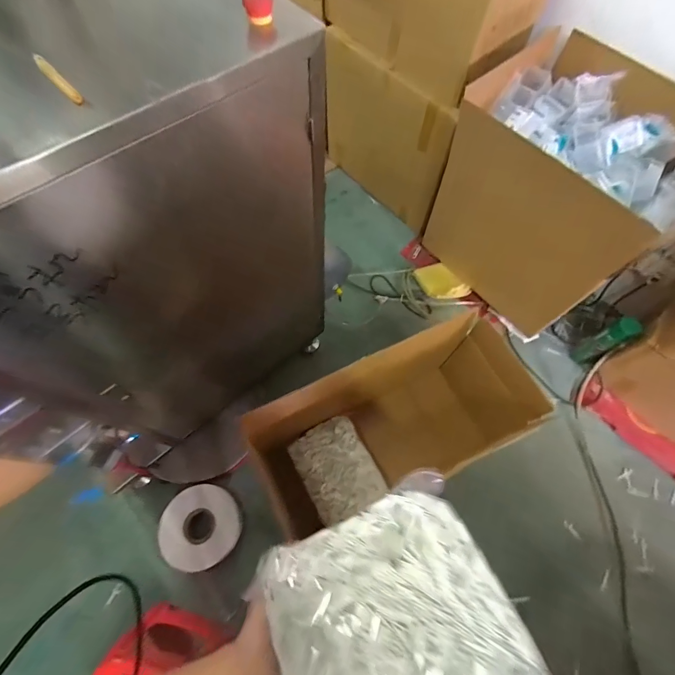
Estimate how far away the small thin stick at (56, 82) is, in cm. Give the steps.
Edge pixels: (32, 54), (82, 104)
True size ≈ 7.7 cm
Apparent size = sqrt((82 - 32)^2 + (104 - 54)^2) = 71 px
Focal length ≈ 360 px
Depth = focal length * true size / apparent size = 360 * 7.7 / 71 = 39.0 cm
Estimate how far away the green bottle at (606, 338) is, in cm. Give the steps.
Edge pixels: (573, 360), (639, 321)
True size ≈ 26.3 cm
Apparent size = sqrt((639 - 573)^2 + (360 - 321)^2) = 77 px
Depth = focal length * true size / apparent size = 360 * 26.3 / 77 = 123.0 cm
